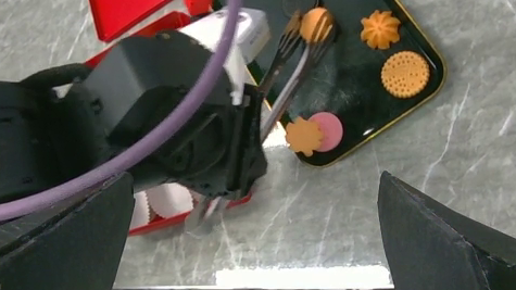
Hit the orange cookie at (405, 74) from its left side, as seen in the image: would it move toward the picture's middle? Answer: No.
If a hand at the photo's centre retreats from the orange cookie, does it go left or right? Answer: Left.
